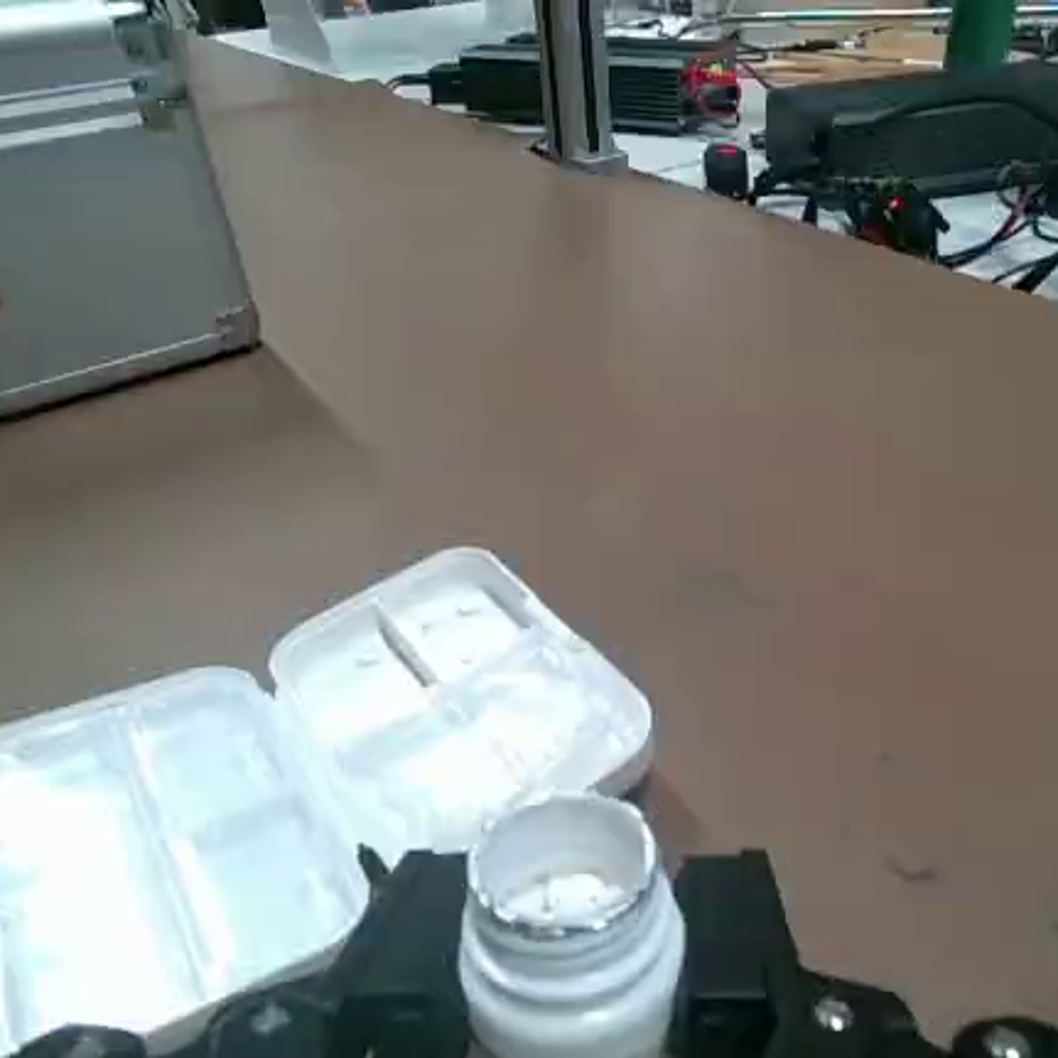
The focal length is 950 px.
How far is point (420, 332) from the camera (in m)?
0.500
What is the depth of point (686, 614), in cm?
30.9
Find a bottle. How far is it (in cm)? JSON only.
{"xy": [565, 946], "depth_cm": 10.8}
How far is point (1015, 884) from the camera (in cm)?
22.4
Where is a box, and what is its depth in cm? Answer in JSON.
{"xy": [244, 786], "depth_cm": 24.0}
